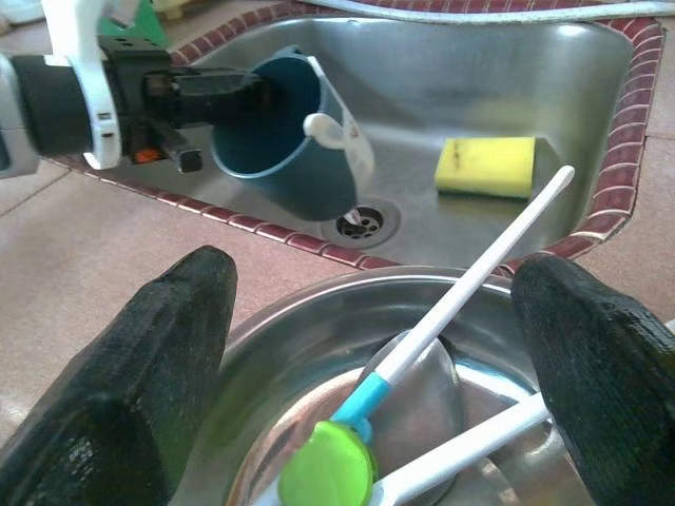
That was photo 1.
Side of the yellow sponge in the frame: right.
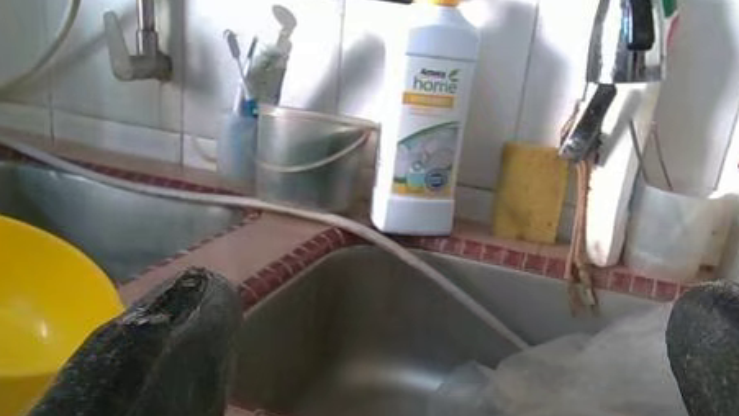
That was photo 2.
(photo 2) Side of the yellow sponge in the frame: right.
